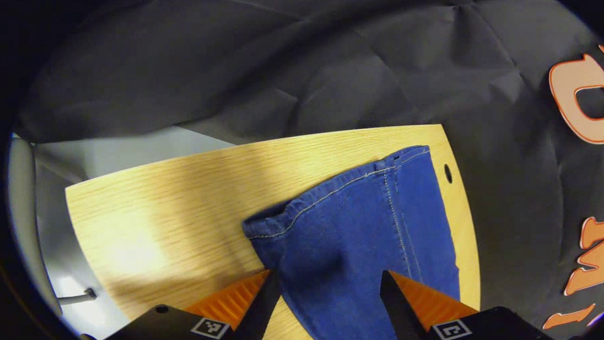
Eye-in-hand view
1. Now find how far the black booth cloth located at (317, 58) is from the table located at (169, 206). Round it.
Roughly 25 inches.
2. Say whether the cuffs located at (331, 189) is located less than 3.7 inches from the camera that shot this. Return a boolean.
false
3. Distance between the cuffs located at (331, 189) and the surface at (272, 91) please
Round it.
25 inches or so.
